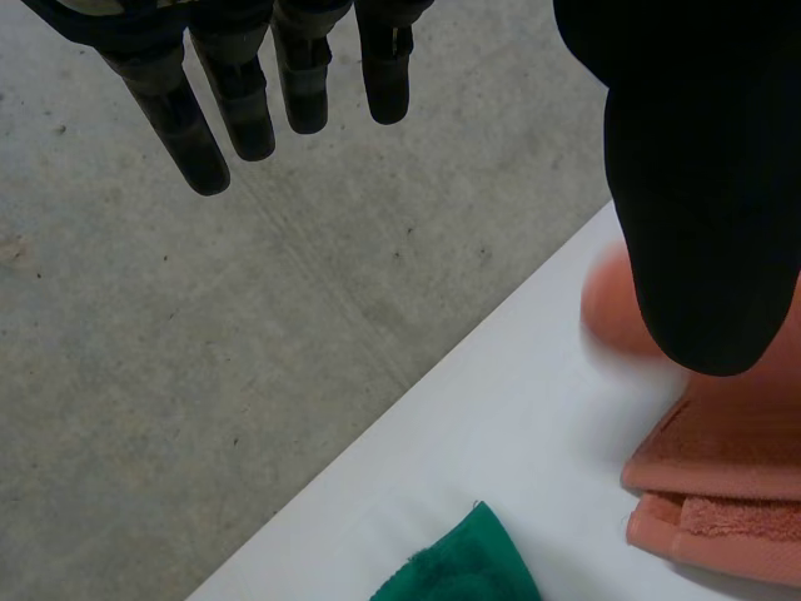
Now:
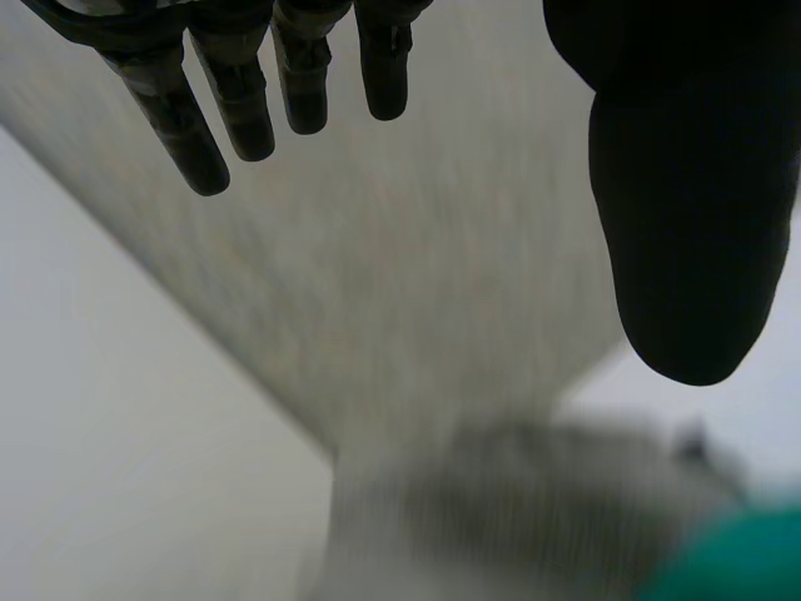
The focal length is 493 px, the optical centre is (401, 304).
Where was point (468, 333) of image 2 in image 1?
[114, 494]
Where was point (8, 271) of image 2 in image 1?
out of view
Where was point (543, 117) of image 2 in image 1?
[200, 280]
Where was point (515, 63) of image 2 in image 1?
[172, 232]
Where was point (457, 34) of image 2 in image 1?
[113, 201]
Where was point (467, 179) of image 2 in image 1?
[118, 335]
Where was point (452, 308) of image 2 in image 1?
[96, 468]
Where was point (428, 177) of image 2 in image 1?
[74, 332]
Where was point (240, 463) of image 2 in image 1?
out of view
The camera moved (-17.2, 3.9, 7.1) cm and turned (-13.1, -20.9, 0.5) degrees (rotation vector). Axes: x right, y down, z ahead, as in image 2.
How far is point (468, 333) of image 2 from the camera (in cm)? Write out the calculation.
Match in image 1: (114, 494)
Lens distortion: small
With the camera's turn undone = (114, 494) rotated by (13.1, 20.9, -0.5) degrees = (330, 359)
Disparity in x = 330 - 468 = -138 px
Pixels from centre = 330 - 401 = -71 px
Depth = (focal length * move right - pixels from centre * move ahead) / disparity = (493 * (-17.2) - (-71) * 7.1) / (-138) = (-8479.6 - (-504.1)) / (-138) = -7975.5 / (-138) = 57.8 cm
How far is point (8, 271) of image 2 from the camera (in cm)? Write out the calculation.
Match in image 1: out of view, so can't triangulate
Depth by eye ≈ 42.8 cm
